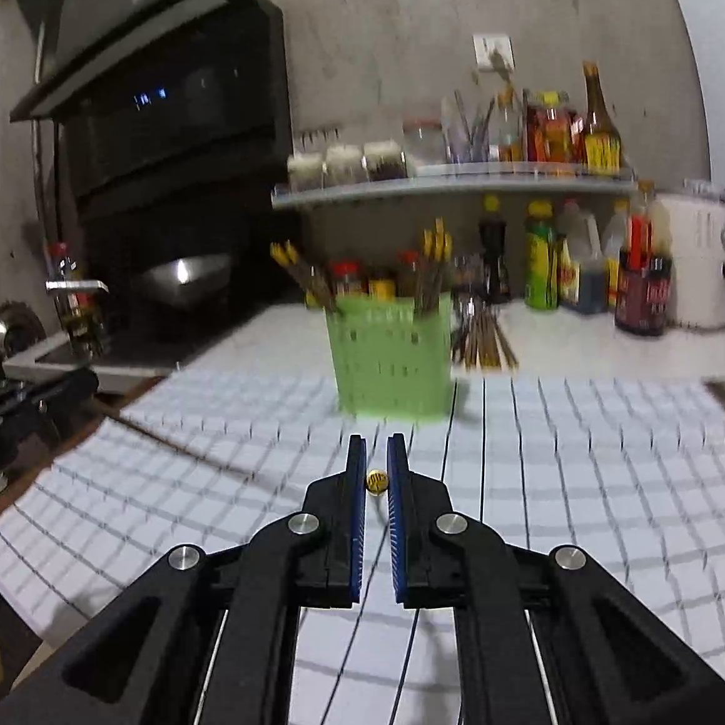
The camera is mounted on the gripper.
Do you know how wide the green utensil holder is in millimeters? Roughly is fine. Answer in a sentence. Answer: I'd estimate 136 mm.
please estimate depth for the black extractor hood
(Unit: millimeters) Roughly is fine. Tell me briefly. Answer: Maybe 780 mm.
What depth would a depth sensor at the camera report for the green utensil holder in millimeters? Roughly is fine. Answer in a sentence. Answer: The camera is 429 mm from the green utensil holder.
